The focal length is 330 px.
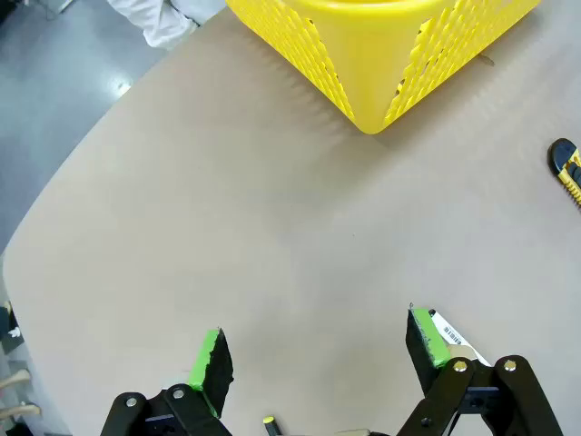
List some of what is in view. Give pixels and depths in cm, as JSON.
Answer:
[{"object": "marker", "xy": [448, 324], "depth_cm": 21.5}, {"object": "worktop", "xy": [181, 227], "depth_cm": 27.8}]

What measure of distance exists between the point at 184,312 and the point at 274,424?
12.1 centimetres

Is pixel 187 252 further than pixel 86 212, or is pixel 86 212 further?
pixel 86 212

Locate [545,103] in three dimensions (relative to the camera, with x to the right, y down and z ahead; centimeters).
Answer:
(23.5, -10.8, 22.1)

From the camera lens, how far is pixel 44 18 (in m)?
1.980

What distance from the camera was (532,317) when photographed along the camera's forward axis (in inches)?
7.96

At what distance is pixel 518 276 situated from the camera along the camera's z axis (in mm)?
210

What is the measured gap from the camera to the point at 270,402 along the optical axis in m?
0.238

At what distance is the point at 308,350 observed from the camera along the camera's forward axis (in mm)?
239

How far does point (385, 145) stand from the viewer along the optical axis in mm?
249

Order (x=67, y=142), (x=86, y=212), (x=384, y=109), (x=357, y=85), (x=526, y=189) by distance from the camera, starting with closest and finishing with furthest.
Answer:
(x=357, y=85)
(x=384, y=109)
(x=526, y=189)
(x=86, y=212)
(x=67, y=142)

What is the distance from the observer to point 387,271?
0.235 metres

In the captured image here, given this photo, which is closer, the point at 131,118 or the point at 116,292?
the point at 116,292

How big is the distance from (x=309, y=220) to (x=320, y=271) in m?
0.040

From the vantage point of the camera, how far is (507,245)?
0.216 meters

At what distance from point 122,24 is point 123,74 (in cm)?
46.6

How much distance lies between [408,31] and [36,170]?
2.185 meters

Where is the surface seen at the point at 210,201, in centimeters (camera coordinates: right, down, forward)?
(-6.7, -1.7, 27.5)
